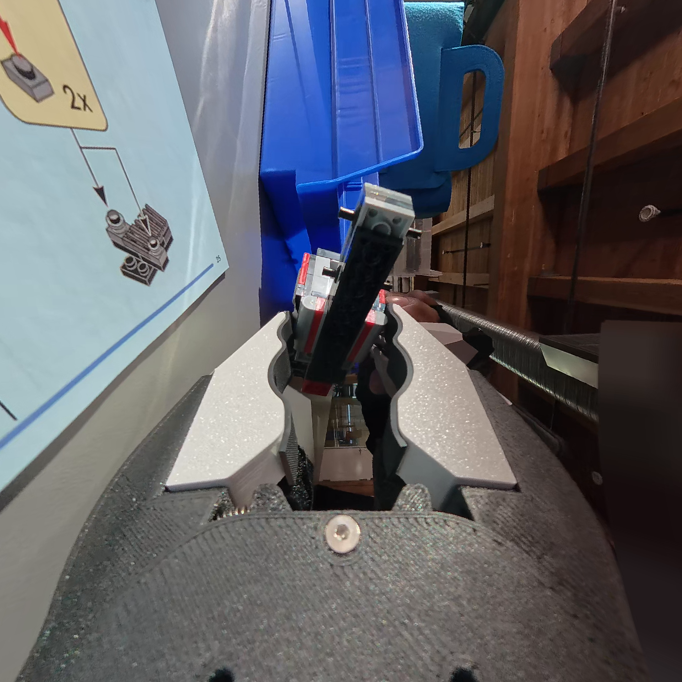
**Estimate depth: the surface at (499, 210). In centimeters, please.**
360.8 cm

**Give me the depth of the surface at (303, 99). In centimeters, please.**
19.9 cm

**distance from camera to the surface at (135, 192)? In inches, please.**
2.9 in

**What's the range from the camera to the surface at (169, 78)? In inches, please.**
3.6 in

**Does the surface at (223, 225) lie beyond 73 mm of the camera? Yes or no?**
yes

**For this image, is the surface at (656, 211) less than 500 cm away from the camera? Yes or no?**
yes

